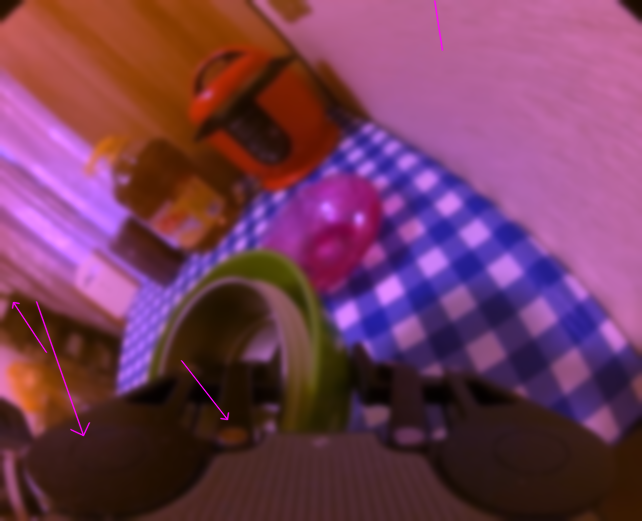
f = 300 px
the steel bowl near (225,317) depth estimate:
16.9 cm
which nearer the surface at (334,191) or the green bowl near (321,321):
The green bowl near (321,321)
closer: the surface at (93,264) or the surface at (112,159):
The surface at (112,159)
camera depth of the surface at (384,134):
46.5 cm
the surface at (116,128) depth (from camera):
53.3 cm
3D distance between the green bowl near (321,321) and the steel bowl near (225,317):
8.1 cm
